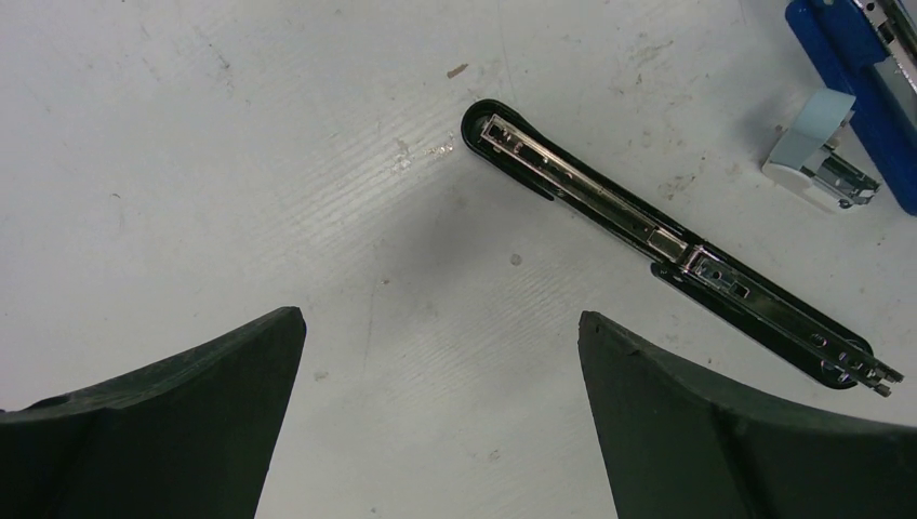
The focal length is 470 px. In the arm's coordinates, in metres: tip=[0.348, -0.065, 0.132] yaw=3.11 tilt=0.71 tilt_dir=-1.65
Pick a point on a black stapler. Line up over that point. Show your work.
Black stapler: at (672, 243)
Spot straight below the gripper: (441, 257)
Offset right in the picture ≈ 0.124 m
Offset up in the picture ≈ 0.011 m
Picture right, in the arm's axes = (cos(yaw), sin(yaw)) = (cos(3.11), sin(3.11)) = (-1.000, 0.032)
Picture up, in the arm's axes = (-sin(yaw), cos(yaw)) = (-0.032, -1.000)
Move = offset right · picture right + offset up · picture up = 0.124 · (-1.000, 0.032) + 0.011 · (-0.032, -1.000) = (-0.124, -0.007) m
Target = tip + move = (0.348, -0.065) + (-0.124, -0.007) = (0.224, -0.072) m
Distance to move = √((-0.124)² + (-0.007)²) = 0.124 m
Already lined up (within 0.02 m)? 0.124 ≥ 0.02, so no
